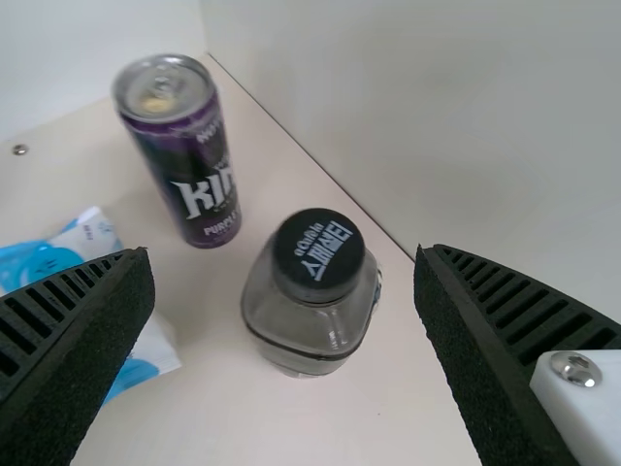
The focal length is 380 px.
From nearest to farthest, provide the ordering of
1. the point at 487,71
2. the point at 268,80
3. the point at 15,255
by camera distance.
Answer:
1. the point at 487,71
2. the point at 15,255
3. the point at 268,80

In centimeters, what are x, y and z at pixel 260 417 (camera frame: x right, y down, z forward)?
(-3.6, 13.3, 27.2)

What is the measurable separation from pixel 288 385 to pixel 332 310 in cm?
15.5

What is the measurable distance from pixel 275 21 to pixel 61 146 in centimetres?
24.3

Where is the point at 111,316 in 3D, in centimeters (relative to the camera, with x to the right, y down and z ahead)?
(-4.7, 2.0, 8.9)

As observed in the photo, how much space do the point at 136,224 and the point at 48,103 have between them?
0.544 ft

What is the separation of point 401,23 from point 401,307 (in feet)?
0.687

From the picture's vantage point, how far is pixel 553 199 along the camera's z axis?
200mm

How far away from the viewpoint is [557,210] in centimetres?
20.1

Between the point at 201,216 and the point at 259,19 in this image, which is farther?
the point at 259,19

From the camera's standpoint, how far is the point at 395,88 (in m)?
0.247

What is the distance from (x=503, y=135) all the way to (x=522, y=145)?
11mm

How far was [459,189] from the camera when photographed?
9.85 inches

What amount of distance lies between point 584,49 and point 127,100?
0.714ft

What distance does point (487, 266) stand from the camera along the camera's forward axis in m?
0.097

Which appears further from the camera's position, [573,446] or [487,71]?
[487,71]

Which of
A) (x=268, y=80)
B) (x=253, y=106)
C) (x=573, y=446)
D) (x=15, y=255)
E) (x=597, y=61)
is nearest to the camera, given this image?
(x=573, y=446)

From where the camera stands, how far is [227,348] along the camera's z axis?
293mm

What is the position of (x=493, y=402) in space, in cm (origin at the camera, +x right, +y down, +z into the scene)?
(3.3, 3.0, 6.8)

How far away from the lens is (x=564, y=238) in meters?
0.207

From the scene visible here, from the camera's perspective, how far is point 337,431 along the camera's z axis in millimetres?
270

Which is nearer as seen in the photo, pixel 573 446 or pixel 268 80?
pixel 573 446

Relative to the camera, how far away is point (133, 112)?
0.203m
